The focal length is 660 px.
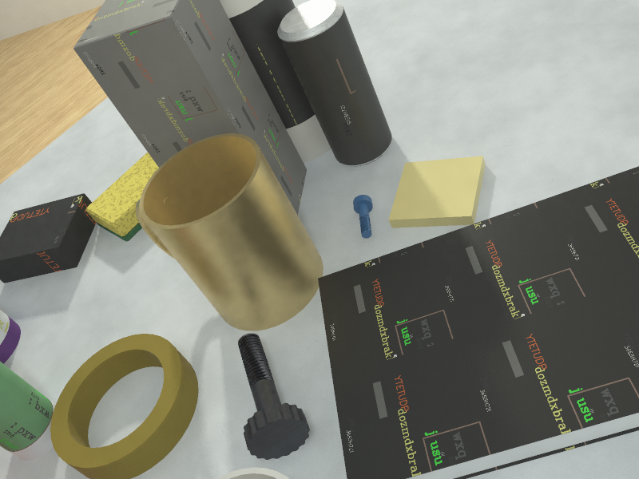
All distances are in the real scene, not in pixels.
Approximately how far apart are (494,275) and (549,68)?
0.788 feet

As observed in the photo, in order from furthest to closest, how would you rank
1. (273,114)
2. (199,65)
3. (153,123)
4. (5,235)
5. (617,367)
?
(5,235), (273,114), (153,123), (199,65), (617,367)

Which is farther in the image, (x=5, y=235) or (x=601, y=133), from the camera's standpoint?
(x=5, y=235)

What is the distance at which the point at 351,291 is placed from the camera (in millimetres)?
449

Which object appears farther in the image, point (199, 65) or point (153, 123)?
point (153, 123)

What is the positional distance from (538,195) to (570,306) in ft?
0.38

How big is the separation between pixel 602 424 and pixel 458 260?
0.14 metres

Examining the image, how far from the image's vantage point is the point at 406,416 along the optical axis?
37.1 cm

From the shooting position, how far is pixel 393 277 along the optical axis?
44.3 cm

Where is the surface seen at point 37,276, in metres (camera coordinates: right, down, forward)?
(-0.273, 0.036, 0.639)

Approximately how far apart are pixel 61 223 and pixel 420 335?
39.0 cm

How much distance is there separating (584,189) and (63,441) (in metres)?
0.39

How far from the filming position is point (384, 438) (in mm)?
367

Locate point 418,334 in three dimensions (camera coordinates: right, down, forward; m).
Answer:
(0.061, 0.058, 0.405)

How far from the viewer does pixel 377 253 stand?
491 millimetres

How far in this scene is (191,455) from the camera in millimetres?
432

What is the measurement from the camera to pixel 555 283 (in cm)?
39.3

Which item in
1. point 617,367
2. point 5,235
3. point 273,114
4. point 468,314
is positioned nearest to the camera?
point 617,367

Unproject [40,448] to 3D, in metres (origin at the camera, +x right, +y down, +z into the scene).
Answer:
(-0.201, 0.150, 0.476)

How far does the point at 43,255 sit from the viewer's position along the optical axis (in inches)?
24.18

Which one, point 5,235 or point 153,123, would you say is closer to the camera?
point 153,123

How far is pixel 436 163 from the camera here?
521 millimetres

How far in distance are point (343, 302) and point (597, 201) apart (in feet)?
0.58
